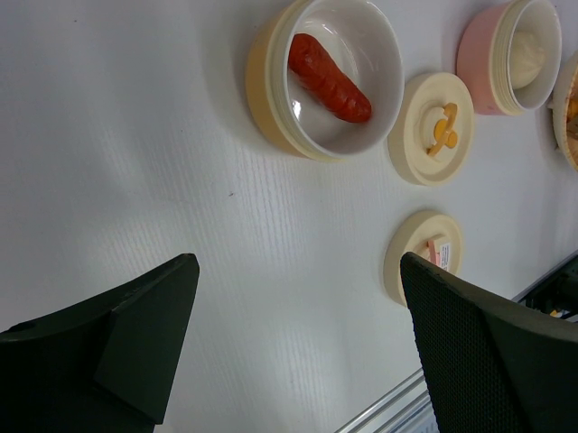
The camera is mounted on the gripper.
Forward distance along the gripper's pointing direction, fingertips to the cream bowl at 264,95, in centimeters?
In the pointing direction, the distance still to close between the jaws and the cream bowl at 264,95 is 12.7 centimeters.
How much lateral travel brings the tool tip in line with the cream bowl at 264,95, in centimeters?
To line the gripper up with the cream bowl at 264,95, it needs to move 2.1 centimeters left.
